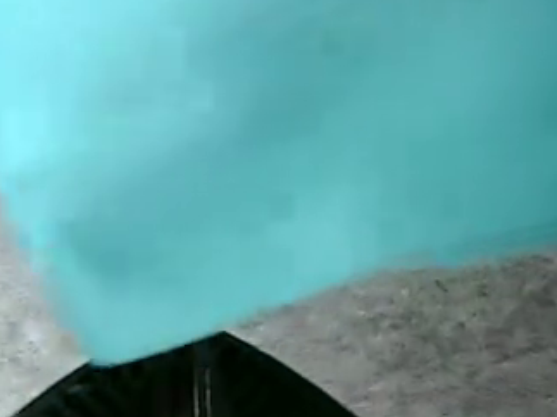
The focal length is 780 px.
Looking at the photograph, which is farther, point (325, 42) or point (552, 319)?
point (552, 319)

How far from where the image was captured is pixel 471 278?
0.480 ft

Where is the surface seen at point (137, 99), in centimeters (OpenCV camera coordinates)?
(-2.1, -1.6, 11.6)

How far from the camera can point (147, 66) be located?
0.373 ft

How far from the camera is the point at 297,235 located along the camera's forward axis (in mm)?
129

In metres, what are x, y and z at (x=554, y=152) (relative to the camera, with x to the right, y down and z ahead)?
(0.042, -0.008, 0.123)

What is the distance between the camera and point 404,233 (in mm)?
131

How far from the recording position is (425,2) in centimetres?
10.8

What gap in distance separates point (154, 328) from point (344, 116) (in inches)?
2.06

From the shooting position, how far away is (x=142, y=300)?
136 millimetres

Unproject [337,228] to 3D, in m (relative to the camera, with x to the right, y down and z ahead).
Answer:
(0.010, 0.003, 0.129)

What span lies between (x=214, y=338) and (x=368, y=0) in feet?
0.195

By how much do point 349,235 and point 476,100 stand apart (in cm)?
3.0

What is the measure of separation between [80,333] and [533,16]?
0.305 ft

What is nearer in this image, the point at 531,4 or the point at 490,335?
the point at 531,4

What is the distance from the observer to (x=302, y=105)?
11.6cm

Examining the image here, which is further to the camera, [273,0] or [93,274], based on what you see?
[93,274]

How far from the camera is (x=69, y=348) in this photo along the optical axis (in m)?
0.156

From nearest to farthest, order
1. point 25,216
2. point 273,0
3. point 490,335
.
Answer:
1. point 273,0
2. point 25,216
3. point 490,335

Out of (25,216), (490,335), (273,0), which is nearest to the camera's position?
(273,0)

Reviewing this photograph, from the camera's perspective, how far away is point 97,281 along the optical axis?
13.3 centimetres

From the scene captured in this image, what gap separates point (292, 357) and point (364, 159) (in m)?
0.054
